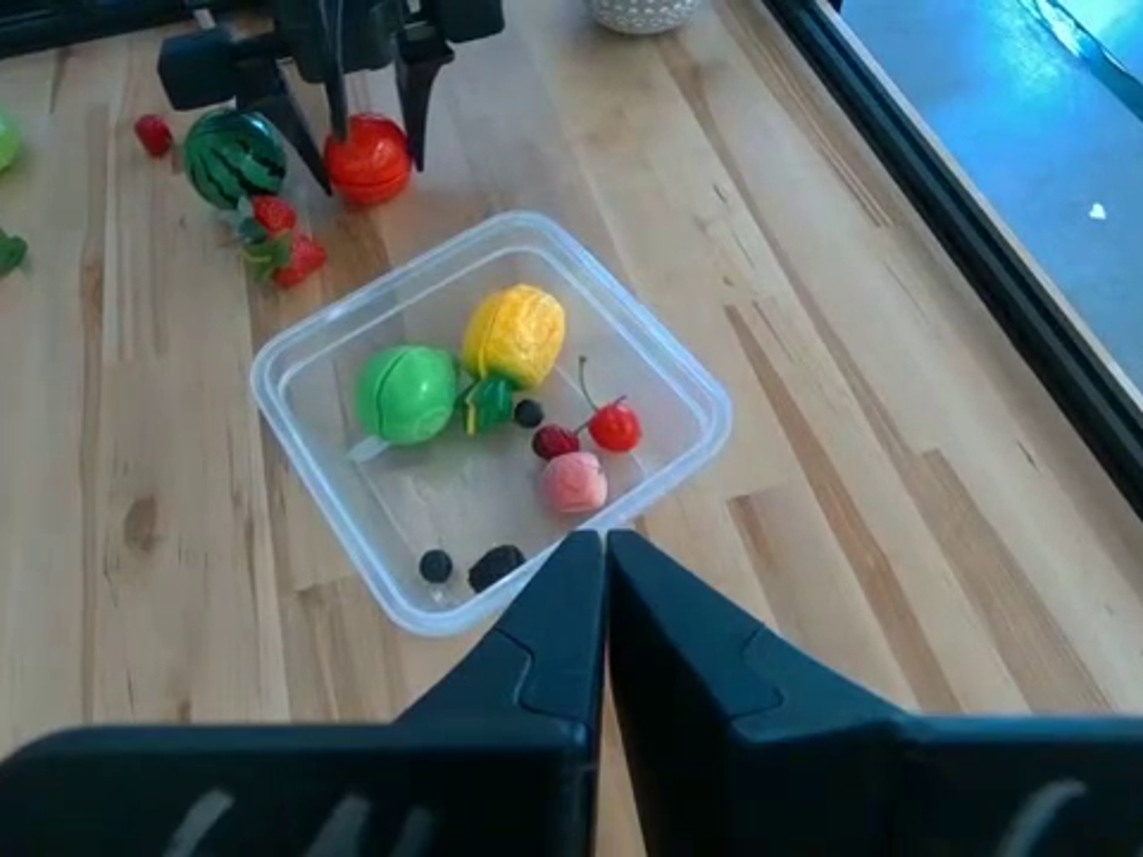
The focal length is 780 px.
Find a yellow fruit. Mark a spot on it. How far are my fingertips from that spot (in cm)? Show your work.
Where the fingertips would meet: pixel (608, 565), depth: about 10.9 cm
Yellow fruit: pixel (513, 336), depth: about 39.2 cm
Forward = object depth - fingertip depth = 39.2 - 10.9 = 28.3 cm
Right of the fingertips: about -2.0 cm
Down from the fingertips: about -6.6 cm
Distance = sqrt(forward^2 + right^2 + down^2) = sqrt(28.3^2 + (-2.0)^2 + (-6.6)^2) = 29.1 cm
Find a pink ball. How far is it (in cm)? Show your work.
Position in the image: (572, 474)
Opposite edges: (541, 483), (606, 483)
Size in pixels = 606 - 541 = 65 px
Actual size: about 3.1 cm
Depth = focal length * actual size / size in pixels = 780 * 3.1 / 65 = 37.2 cm
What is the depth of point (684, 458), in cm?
39.5
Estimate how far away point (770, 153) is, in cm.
49.9
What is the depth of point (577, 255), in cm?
46.2
